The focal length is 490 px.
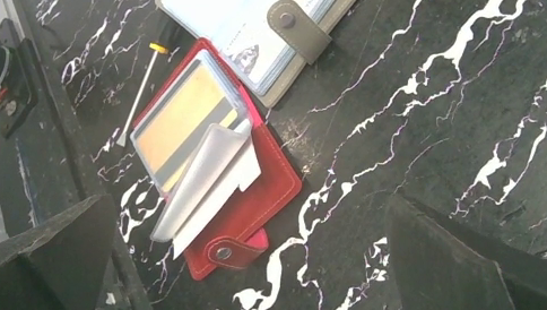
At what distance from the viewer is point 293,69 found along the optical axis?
33.1 cm

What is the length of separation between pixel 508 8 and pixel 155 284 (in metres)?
0.30

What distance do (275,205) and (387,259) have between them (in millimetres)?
79

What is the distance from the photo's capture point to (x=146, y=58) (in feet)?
1.46

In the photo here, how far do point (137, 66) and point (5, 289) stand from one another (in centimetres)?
39.4

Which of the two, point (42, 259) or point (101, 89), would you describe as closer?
point (42, 259)

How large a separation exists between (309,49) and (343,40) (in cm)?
2.6

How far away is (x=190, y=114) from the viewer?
1.190 ft

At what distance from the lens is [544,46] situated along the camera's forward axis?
245mm

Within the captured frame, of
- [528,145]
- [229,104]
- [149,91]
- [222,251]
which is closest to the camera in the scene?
[528,145]

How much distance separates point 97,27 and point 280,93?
283 millimetres

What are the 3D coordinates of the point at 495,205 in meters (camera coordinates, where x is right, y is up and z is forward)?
(0.107, -0.024, 0.242)

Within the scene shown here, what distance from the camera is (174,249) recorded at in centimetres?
33.3

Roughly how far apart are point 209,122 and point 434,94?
15.7 cm

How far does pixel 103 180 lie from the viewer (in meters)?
0.44

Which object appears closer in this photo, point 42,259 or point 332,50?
point 42,259

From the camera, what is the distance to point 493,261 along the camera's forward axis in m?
0.09

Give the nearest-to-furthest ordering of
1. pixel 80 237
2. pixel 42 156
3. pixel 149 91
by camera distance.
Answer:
pixel 80 237, pixel 149 91, pixel 42 156

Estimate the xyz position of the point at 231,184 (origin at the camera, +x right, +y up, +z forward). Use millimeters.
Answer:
(-28, -19, 314)

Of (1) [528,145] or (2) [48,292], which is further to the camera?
(1) [528,145]

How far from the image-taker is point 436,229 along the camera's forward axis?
4.40 inches

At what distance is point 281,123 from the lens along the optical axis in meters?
0.33

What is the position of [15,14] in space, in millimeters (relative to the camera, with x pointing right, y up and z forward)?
(-360, 196, 660)
